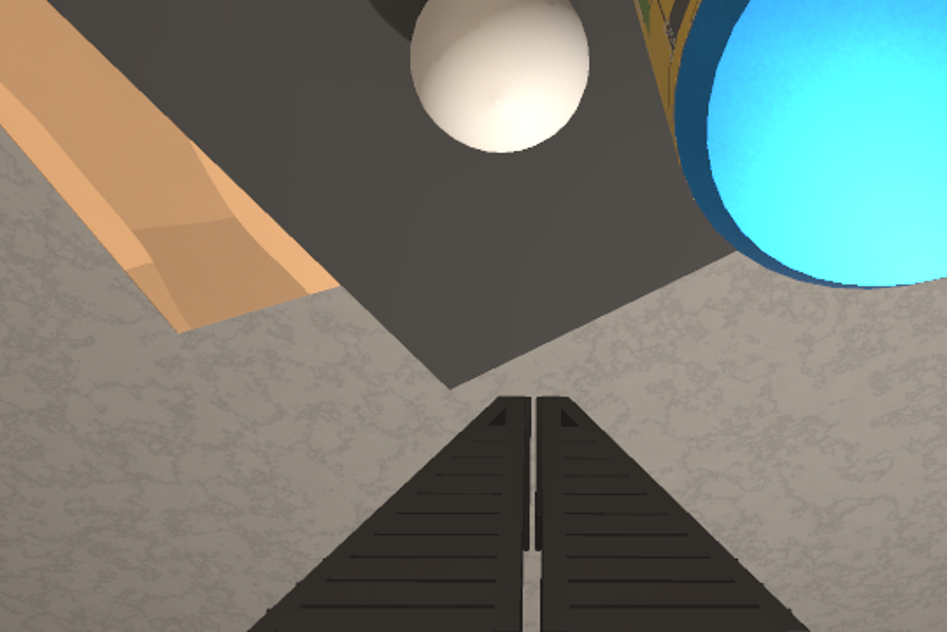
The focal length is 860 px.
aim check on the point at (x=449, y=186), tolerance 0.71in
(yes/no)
no

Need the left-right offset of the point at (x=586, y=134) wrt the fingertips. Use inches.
Estimate: 0.6in to the right.

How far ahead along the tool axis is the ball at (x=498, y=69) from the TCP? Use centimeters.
About 6.6cm, forward only.

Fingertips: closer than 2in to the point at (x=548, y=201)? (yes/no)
no

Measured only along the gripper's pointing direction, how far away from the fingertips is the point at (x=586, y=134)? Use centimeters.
Still 10.9cm.

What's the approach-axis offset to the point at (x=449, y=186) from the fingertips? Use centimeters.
About 10.8cm, forward only.

